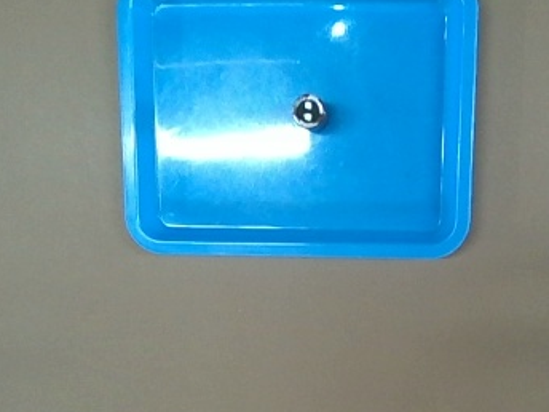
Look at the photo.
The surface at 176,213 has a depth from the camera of 64.9 centimeters.
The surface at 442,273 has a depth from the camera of 60.7 centimeters.
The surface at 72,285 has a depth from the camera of 67.0 centimeters.
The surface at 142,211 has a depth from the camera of 63.4 centimeters.
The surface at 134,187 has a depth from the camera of 63.1 centimeters.
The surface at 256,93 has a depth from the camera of 63.0 centimeters.
